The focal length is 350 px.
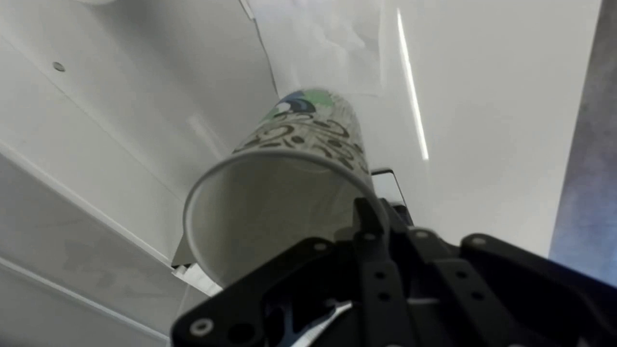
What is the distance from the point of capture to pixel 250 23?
0.354m

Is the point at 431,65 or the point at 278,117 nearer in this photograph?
the point at 278,117

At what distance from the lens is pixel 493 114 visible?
401 millimetres

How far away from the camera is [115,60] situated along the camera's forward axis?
0.411m

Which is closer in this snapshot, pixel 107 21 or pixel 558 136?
pixel 107 21

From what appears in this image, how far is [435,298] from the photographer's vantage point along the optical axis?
3.89 inches

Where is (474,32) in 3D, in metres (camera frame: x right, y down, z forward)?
(0.154, -0.135, 0.332)

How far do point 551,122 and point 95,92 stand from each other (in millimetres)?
553

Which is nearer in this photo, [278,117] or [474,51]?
[278,117]

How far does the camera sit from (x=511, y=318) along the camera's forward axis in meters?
0.077

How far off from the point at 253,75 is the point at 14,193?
302 millimetres

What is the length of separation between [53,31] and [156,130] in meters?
0.157

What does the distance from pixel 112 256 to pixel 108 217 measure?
55 mm

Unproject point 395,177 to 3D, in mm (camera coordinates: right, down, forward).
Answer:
(121, 2, 506)

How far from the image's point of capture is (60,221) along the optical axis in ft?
1.446

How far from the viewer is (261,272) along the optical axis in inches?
4.14

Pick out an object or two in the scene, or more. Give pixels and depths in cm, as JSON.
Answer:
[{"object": "held cup", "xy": [299, 129], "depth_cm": 15.3}]

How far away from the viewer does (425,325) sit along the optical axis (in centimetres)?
8.7
